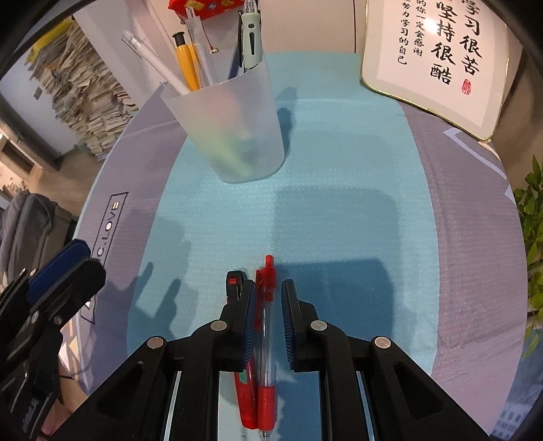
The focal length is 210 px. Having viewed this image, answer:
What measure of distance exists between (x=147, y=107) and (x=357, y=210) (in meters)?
0.384

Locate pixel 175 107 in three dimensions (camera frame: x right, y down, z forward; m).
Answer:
(-0.057, -0.074, 0.100)

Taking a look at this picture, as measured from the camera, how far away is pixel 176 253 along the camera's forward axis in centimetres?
16.4

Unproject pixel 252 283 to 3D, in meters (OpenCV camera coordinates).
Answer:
(-0.010, 0.029, 0.115)

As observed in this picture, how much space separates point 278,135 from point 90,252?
25.5 centimetres

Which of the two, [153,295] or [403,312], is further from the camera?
[153,295]

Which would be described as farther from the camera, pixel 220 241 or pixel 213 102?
pixel 220 241

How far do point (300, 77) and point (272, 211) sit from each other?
0.207 m

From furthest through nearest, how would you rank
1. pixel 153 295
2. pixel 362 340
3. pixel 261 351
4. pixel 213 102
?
pixel 153 295, pixel 261 351, pixel 213 102, pixel 362 340

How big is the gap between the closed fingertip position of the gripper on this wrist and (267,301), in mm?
10

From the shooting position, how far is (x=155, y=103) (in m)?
0.283

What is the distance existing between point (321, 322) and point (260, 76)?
0.133 metres

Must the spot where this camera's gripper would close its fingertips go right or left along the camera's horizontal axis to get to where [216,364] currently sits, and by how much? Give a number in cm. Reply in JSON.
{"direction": "left", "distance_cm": 2.0}

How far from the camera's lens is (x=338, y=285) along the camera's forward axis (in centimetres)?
13.1

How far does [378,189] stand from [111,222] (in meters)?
0.280

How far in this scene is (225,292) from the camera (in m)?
0.144

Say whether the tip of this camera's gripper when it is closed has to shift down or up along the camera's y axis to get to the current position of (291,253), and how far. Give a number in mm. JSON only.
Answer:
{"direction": "up", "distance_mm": 21}

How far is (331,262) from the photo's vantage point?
0.451 ft

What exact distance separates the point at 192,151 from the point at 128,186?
0.313 ft

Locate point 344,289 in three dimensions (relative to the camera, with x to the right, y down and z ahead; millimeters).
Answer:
(49, 38, 129)

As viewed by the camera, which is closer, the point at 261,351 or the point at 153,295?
the point at 261,351

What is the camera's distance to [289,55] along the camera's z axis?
259 mm

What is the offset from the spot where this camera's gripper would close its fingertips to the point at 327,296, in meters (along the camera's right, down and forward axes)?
(0.037, 0.006, 0.001)

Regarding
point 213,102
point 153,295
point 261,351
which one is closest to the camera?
point 213,102

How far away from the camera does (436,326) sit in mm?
102

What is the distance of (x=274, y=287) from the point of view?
5.37 inches

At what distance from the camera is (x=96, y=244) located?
191 millimetres
